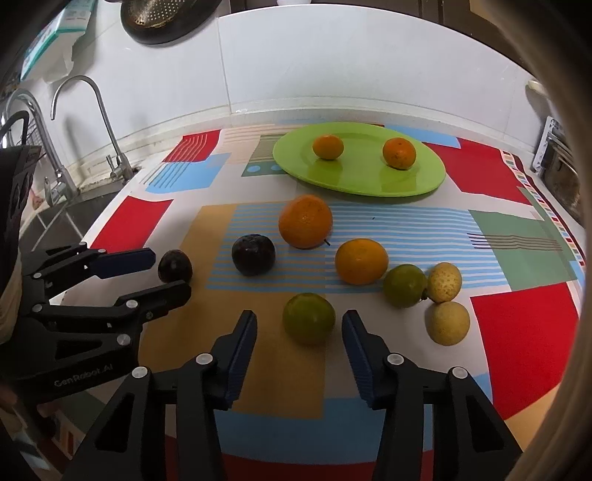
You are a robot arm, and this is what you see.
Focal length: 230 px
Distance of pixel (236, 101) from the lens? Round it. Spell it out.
Thirty-three centimetres
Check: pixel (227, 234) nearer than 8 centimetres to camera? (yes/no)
No
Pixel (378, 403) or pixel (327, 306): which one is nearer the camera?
Pixel (378, 403)
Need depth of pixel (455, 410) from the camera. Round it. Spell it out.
Four centimetres
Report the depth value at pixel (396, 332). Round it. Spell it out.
Thirteen centimetres
